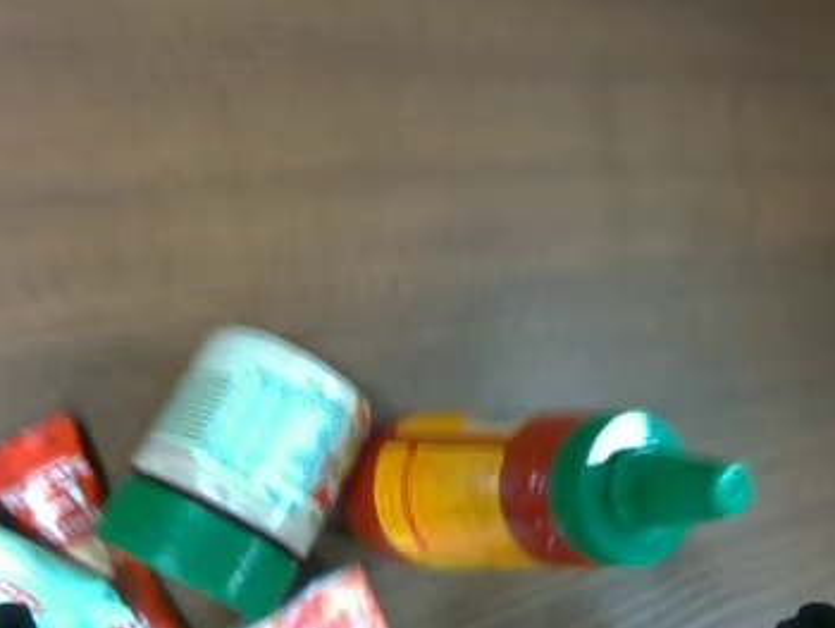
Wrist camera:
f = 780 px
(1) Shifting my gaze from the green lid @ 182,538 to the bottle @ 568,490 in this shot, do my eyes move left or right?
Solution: Right
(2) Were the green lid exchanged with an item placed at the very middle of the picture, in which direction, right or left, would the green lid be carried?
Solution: Right
